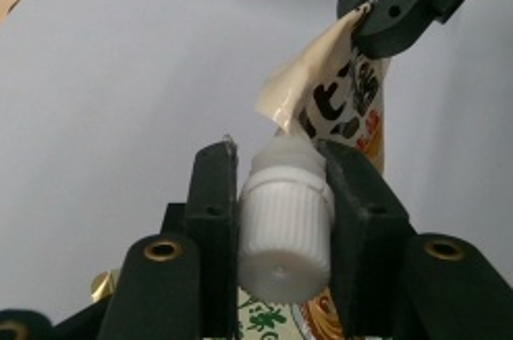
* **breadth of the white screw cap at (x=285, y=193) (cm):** 2
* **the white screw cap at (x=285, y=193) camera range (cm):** 9
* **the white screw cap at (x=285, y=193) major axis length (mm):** 35
